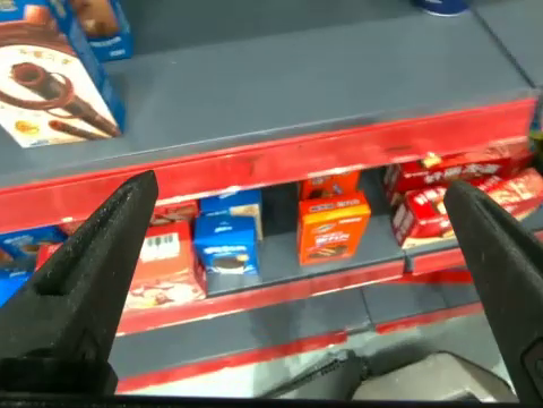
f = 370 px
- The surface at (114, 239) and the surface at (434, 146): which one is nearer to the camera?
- the surface at (114, 239)
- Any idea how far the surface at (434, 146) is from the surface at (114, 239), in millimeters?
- 315 mm
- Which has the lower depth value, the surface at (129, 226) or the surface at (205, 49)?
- the surface at (129, 226)
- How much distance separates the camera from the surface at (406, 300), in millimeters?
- 1034 mm
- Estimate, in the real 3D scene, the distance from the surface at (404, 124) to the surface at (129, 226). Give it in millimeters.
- 277 mm
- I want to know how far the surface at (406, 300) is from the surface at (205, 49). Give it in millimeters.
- 902 mm
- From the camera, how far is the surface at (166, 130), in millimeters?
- 315 mm
